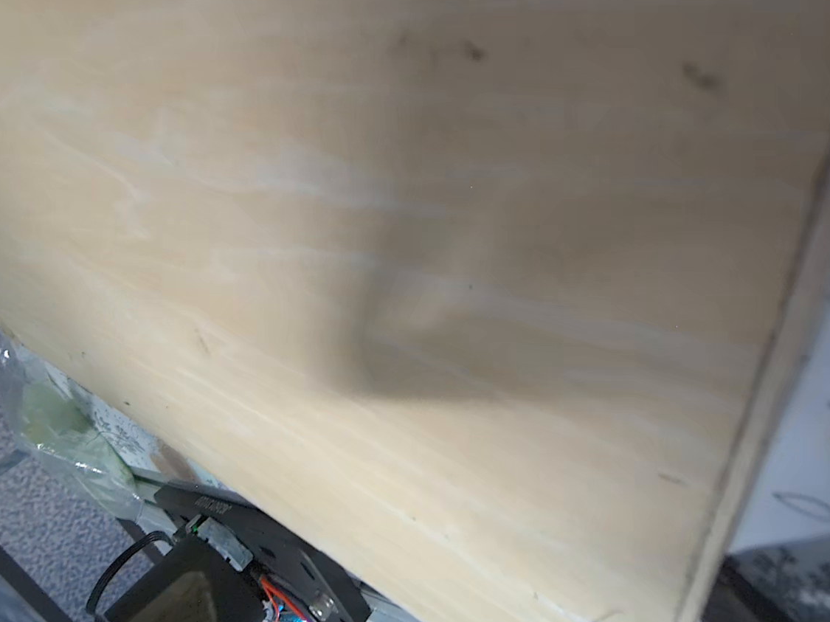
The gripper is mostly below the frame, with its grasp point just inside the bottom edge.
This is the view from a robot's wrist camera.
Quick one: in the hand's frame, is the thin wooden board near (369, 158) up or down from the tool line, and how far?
up by 7.4 centimetres

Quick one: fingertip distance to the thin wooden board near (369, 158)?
7.7 centimetres

